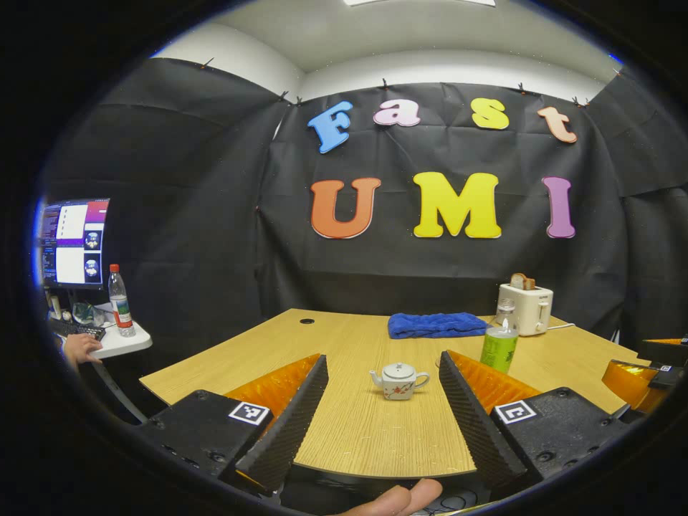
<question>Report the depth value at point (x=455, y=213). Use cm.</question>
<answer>77.4</answer>
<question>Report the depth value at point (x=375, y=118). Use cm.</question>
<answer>93.4</answer>
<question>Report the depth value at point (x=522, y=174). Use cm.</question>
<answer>65.8</answer>
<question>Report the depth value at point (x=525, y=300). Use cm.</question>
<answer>47.8</answer>
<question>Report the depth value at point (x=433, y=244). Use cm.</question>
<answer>79.9</answer>
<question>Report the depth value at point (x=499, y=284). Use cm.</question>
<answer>69.7</answer>
